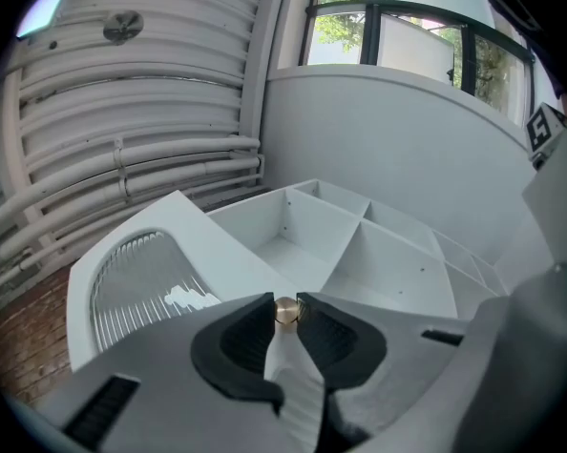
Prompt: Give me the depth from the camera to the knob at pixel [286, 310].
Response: around 4.0 inches

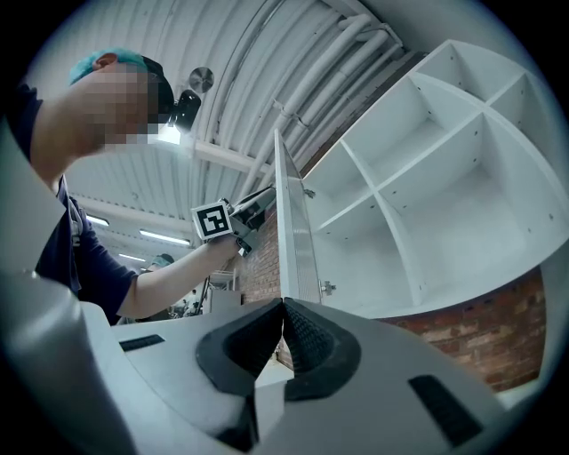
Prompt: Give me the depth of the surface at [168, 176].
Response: around 59.7 inches

